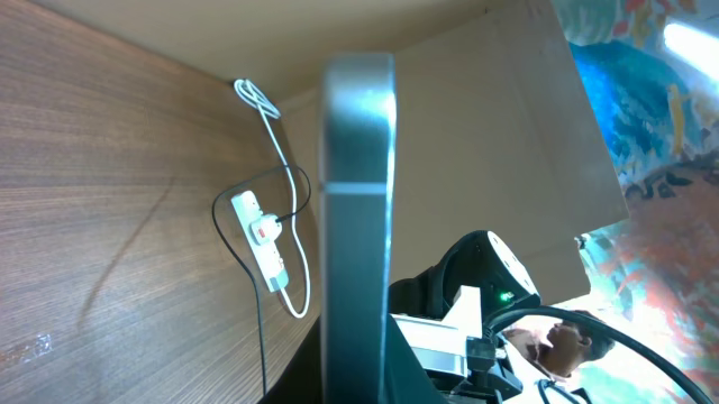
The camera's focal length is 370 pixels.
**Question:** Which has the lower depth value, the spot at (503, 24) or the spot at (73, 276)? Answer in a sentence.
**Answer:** The closer one is the spot at (73, 276).

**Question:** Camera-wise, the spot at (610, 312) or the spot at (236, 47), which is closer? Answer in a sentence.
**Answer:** The spot at (236, 47) is the nearer one.

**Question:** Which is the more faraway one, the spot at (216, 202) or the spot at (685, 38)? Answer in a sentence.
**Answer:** That's the spot at (685, 38).

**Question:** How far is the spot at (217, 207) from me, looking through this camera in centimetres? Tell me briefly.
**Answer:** 64.0 cm or so.

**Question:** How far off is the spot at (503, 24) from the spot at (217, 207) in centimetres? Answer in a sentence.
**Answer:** It's about 79.0 cm.

